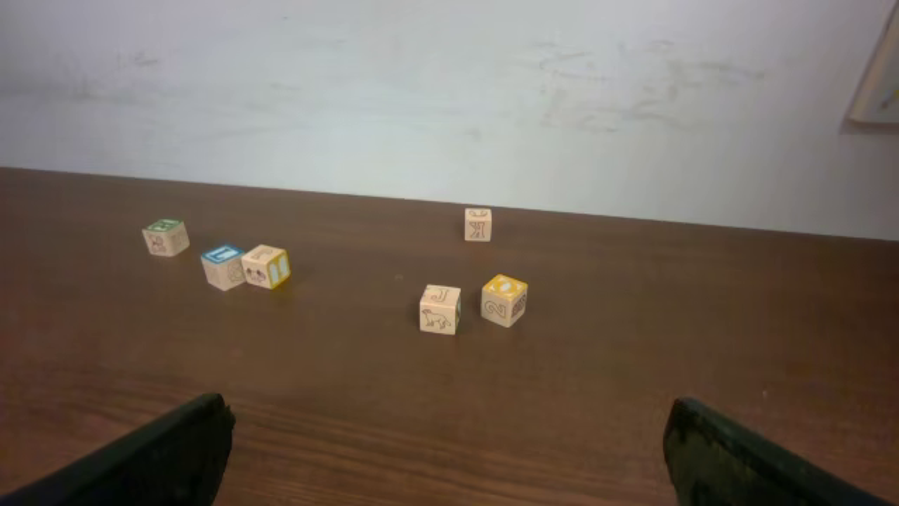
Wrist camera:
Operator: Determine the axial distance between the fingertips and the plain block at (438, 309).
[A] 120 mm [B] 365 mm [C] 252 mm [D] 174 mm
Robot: C
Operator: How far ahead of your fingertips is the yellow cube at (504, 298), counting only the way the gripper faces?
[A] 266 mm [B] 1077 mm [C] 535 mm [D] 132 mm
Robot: A
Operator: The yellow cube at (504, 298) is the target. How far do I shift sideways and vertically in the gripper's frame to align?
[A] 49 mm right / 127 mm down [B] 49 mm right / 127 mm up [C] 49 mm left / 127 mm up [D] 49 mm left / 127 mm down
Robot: A
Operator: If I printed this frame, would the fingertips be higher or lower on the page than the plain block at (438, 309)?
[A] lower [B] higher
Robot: A
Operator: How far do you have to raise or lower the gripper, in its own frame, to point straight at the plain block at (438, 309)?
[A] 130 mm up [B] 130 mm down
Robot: B
